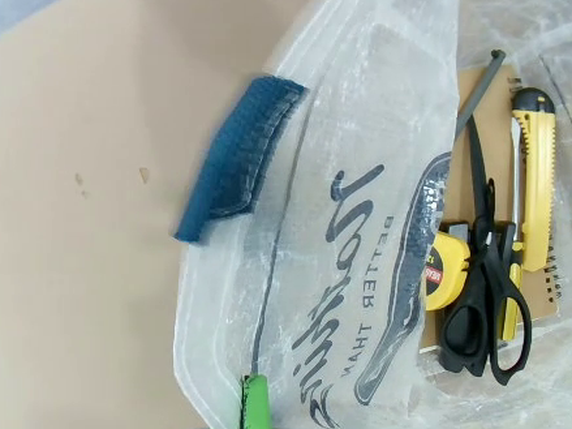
Say the depth of point (198, 16).
A) 1597 mm
B) 3350 mm
C) 363 mm
D) 761 mm
C) 363 mm

Say the depth of point (35, 175).
A) 357 mm
B) 673 mm
A) 357 mm

Say the depth of point (196, 18).
A) 208 mm
B) 363 mm
B) 363 mm

Say the depth of point (226, 85).
A) 205 mm
B) 364 mm
B) 364 mm

Say the depth of point (56, 191).
A) 358 mm
B) 619 mm
C) 207 mm
D) 1070 mm
A) 358 mm

Say the depth of point (14, 38).
A) 354 mm
B) 240 mm
C) 523 mm
D) 770 mm
A) 354 mm

